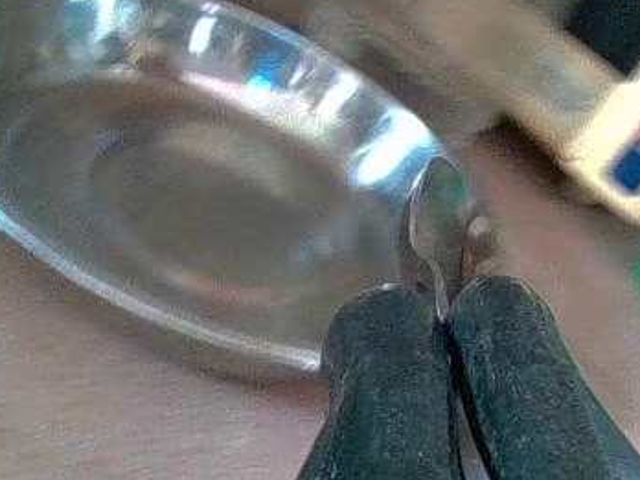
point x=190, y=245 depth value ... 0.223 metres
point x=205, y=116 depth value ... 0.264 metres
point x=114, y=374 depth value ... 0.164 metres
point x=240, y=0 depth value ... 0.289 metres
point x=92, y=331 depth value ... 0.169 metres
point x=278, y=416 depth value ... 0.175 metres
